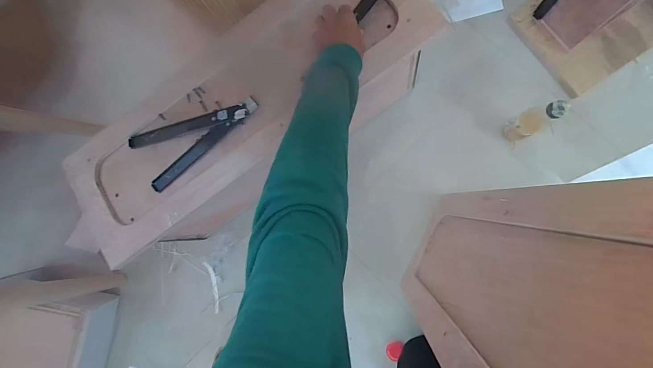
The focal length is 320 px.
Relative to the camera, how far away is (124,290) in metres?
0.86

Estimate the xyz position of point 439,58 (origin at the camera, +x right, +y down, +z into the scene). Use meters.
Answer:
(0.283, -0.315, 0.809)

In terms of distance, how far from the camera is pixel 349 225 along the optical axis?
0.82 metres

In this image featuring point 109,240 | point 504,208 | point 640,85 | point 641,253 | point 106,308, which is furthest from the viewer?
point 106,308

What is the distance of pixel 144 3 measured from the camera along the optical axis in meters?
1.29

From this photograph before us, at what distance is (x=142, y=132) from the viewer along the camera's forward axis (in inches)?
23.88

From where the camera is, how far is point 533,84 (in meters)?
0.75

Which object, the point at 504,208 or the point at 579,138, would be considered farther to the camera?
the point at 579,138

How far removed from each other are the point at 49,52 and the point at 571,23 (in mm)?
1442

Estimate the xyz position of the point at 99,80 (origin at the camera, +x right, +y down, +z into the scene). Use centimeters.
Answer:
(-85.1, -38.7, 120.7)

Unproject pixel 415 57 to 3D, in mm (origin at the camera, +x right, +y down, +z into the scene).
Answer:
(183, -259, 662)

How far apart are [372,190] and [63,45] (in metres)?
1.13

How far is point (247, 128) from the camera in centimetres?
56.9

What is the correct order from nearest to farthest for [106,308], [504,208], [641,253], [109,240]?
[641,253] → [504,208] → [109,240] → [106,308]

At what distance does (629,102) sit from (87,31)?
5.328ft

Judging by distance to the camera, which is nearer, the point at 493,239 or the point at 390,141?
the point at 493,239

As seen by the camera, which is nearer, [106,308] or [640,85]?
[640,85]

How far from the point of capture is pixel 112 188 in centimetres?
61.6

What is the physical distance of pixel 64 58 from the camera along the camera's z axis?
3.532 ft

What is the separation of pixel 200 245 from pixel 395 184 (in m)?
0.54

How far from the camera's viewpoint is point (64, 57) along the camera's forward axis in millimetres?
1076

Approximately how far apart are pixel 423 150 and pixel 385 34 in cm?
37.1

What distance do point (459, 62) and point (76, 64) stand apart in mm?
1249
